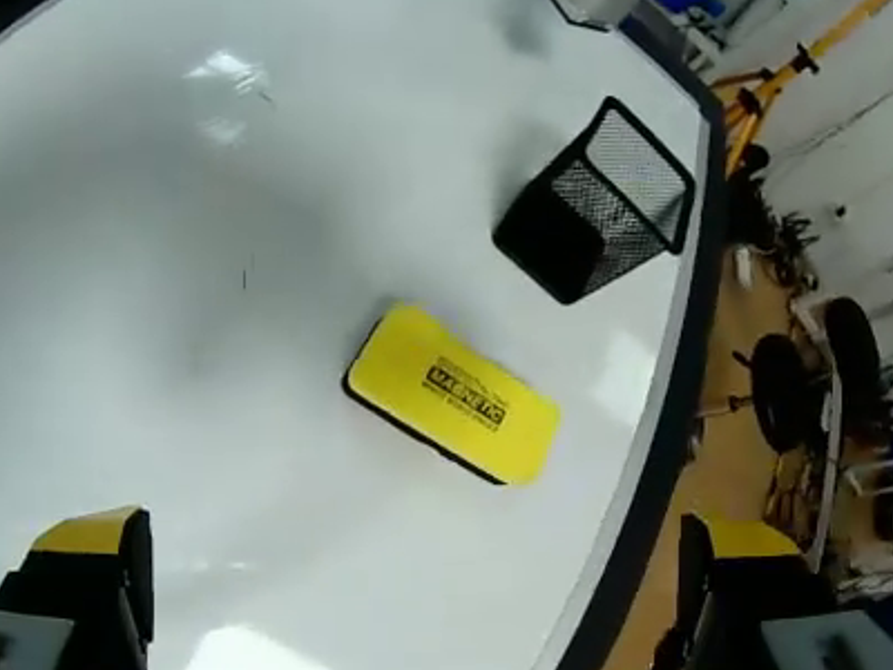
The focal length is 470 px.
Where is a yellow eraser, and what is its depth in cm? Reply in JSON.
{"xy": [416, 374], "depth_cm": 22.5}
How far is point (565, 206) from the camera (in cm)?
32.2
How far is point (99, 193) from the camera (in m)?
0.217
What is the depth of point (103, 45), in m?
0.241
